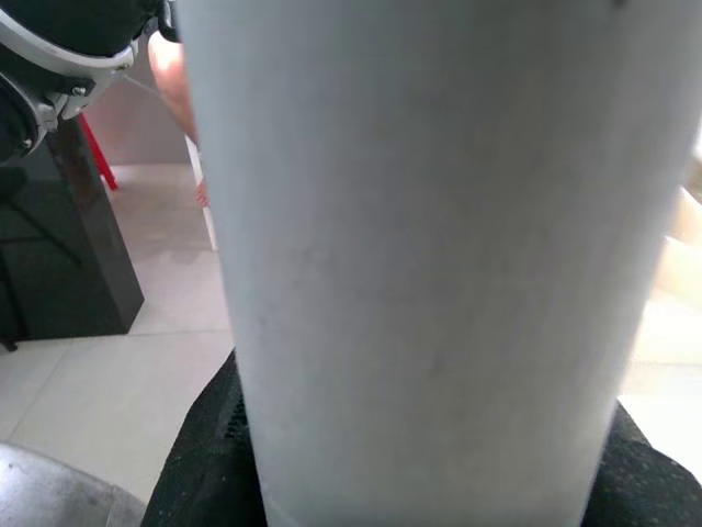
(1) At what distance from the camera does the spot at column 657, row 152 appear (cm)? Reply in plain English.
Solution: Approximately 4.9 cm.
(2) Estimate the real-world distance between the spot at column 395, row 254 and the spot at column 561, row 68. Give it in cm. Reply in plain English.
Solution: That's roughly 2.5 cm.
(3) Estimate how far from the lens the spot at column 395, row 254 is. Give it in cm. Reply in plain English.
Solution: 5.0 cm or so.
(4) The spot at column 569, row 189 — depth (cm)? Reply in plain English.
Solution: That's 4.8 cm.
(5) Quick check: how far is the spot at column 440, row 165 from the spot at column 563, row 80 (cm)? Reply in plain English.
Solution: Around 1.5 cm, point to point.
(6) Does the spot at column 561, row 68 fall at a range of less than 2 cm from the camera?
Solution: no
(7) Tell me the distance from the viewpoint to the spot at column 563, row 80. Give it in cm. Reply in plain English.
Solution: 4.5 cm.
